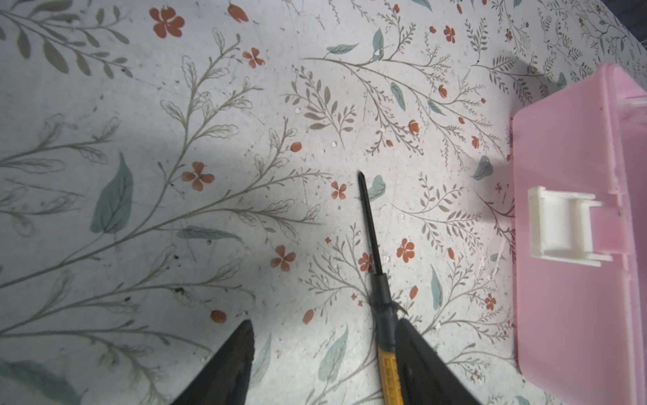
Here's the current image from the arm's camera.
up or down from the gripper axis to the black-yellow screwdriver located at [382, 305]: Down
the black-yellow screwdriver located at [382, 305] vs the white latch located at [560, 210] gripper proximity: The black-yellow screwdriver
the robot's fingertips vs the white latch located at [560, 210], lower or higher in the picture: Lower
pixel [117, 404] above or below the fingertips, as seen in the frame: Below
